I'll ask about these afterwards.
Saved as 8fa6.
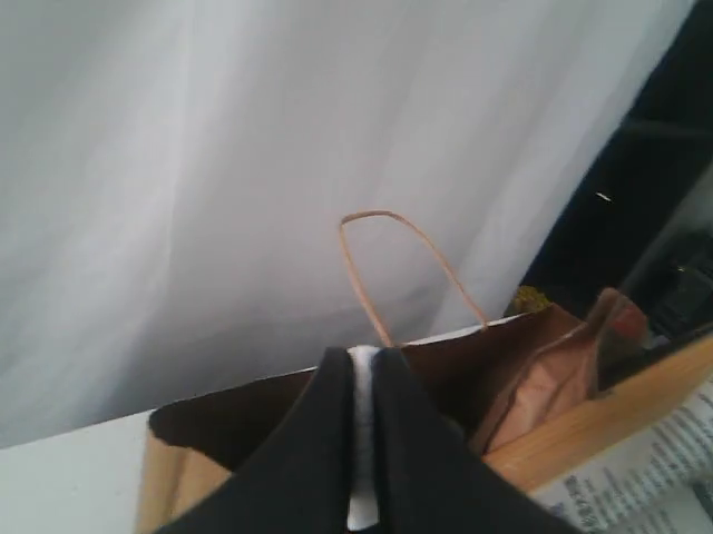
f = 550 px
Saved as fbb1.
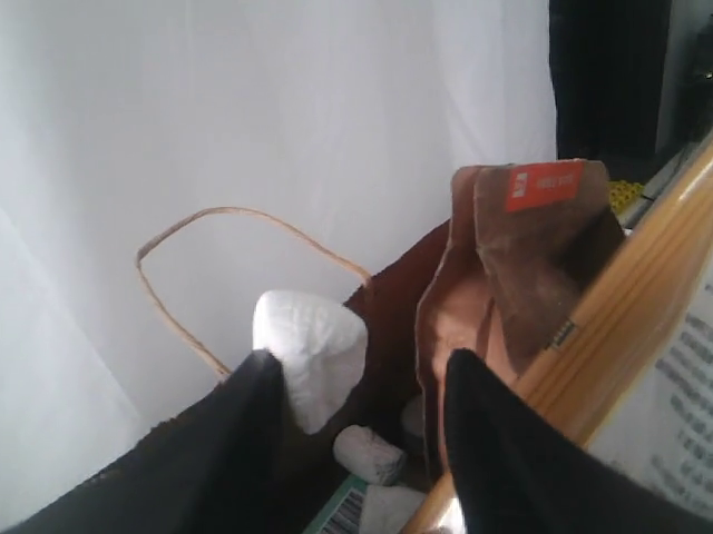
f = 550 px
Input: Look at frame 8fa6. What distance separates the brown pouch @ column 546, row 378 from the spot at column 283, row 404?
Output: 12.8 cm
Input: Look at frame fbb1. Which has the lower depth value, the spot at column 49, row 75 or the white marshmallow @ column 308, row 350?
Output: the white marshmallow @ column 308, row 350
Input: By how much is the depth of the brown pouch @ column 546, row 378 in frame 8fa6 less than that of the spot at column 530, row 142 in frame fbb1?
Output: 57.0 cm
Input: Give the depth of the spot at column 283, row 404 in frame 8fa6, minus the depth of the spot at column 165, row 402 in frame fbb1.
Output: -27.2 cm
